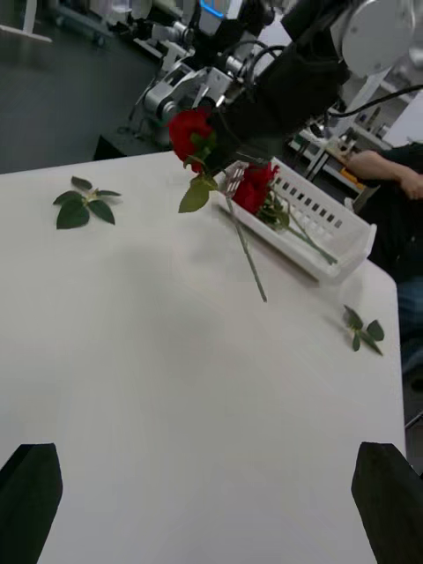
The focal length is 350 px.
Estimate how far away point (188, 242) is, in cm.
63.3
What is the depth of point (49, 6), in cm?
452.8
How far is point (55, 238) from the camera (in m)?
0.479
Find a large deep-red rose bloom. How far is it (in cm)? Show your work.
Pixel: (253, 190)
Endpoints: (242, 180), (268, 191)
Size in the image = sqrt((268 - 242)^2 + (191 - 180)^2) = 28 px
Real size ≈ 6.7 cm
Distance from the camera = focal length * real size / size in the image = 350 * 6.7 / 28 = 83.8 cm
